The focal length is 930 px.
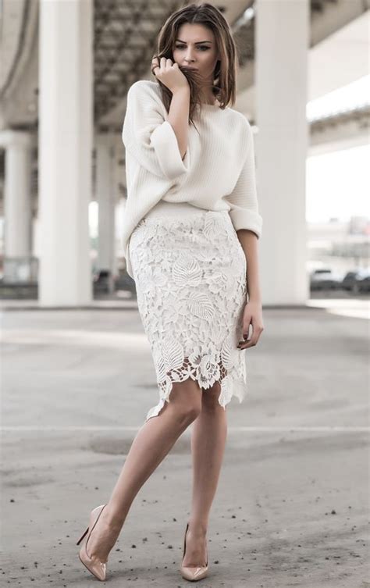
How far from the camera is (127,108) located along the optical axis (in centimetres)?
318

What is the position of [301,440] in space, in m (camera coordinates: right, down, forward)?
(0.73, 0.92, 5.83)

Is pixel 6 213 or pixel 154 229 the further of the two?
pixel 6 213

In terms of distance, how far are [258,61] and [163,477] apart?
875 inches

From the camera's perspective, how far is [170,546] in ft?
11.7

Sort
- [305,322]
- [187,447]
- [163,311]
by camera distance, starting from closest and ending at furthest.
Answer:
1. [163,311]
2. [187,447]
3. [305,322]

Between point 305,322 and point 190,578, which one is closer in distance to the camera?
point 190,578

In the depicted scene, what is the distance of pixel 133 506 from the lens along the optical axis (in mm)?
4207

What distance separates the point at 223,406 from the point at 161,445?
29cm

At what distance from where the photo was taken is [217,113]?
10.5 ft

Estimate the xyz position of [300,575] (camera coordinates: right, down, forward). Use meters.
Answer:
(0.40, 0.97, 3.21)

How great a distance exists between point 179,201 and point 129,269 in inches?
13.8

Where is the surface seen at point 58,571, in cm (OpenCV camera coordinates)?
(-44, 97, 325)

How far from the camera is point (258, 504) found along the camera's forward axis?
4.22 m

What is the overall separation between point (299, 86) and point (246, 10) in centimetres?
1031

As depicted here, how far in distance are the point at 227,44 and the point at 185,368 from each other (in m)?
1.09

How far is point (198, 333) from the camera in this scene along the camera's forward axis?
3.02 m

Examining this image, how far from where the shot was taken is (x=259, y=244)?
24906mm

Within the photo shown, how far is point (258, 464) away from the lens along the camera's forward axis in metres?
5.11

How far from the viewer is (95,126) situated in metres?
65.9

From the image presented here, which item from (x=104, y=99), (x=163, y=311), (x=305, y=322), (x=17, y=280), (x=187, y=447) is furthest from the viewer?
(x=104, y=99)

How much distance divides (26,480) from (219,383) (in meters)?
1.90
